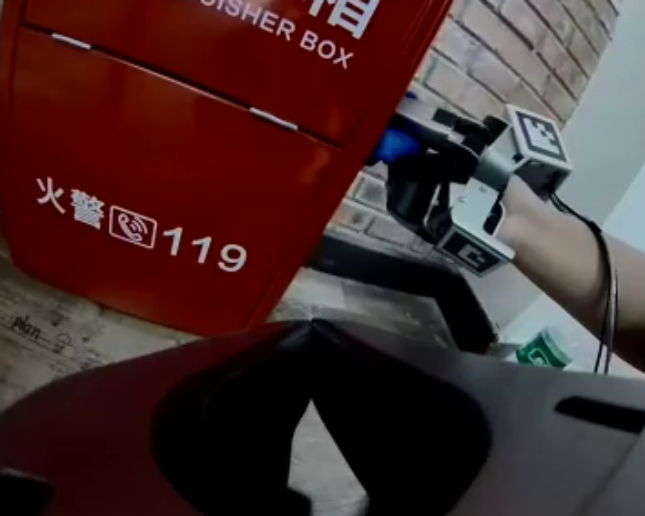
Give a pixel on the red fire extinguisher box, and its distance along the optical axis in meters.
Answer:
[223, 55], 0.141 meters

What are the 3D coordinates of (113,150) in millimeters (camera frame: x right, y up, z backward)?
(-167, 77, -174)

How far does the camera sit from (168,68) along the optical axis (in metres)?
0.14

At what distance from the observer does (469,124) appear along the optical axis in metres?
0.21

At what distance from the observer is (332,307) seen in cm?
54.1

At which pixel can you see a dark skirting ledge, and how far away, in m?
(403, 274), 0.637 m

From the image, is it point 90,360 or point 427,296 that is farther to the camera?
point 427,296

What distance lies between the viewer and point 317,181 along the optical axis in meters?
0.22

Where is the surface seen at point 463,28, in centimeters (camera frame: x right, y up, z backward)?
(23.2, 34.5, -30.9)

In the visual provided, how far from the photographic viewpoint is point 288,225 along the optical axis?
245mm

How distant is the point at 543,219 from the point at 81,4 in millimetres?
395

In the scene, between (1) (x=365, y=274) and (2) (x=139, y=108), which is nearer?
(2) (x=139, y=108)

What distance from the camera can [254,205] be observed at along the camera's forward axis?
0.738ft

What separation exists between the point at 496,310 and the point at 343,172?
556mm

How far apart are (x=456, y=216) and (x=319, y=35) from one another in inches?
6.56

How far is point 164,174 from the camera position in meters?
0.19

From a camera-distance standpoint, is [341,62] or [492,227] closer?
[341,62]

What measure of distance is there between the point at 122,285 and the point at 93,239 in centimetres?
6.7

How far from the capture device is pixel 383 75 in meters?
0.16
